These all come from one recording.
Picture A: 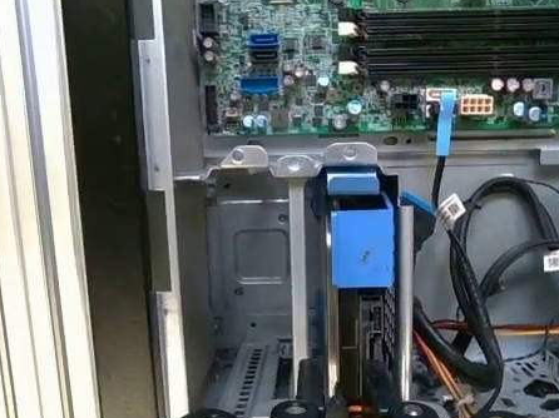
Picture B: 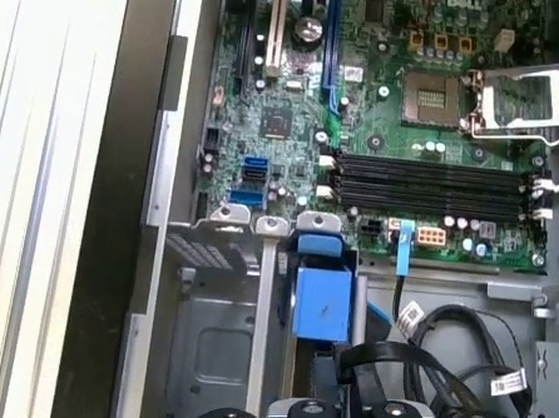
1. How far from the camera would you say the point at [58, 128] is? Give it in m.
About 0.378m.
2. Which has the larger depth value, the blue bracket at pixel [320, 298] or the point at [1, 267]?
Farther: the point at [1, 267]
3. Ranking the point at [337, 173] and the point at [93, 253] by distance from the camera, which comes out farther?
The point at [337, 173] is further.
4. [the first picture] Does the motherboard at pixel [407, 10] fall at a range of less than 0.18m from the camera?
No.
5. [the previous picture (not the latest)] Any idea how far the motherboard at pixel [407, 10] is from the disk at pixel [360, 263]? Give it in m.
Somewhere around 0.189m.
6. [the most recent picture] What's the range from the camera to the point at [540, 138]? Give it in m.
The depth is 0.339m.
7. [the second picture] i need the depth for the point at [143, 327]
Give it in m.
Depth: 0.175m.
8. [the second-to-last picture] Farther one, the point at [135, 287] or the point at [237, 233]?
Looks like the point at [237, 233].
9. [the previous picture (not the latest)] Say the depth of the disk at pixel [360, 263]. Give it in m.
The disk at pixel [360, 263] sits about 0.165m away.
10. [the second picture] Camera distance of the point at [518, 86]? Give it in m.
Approximately 0.363m.
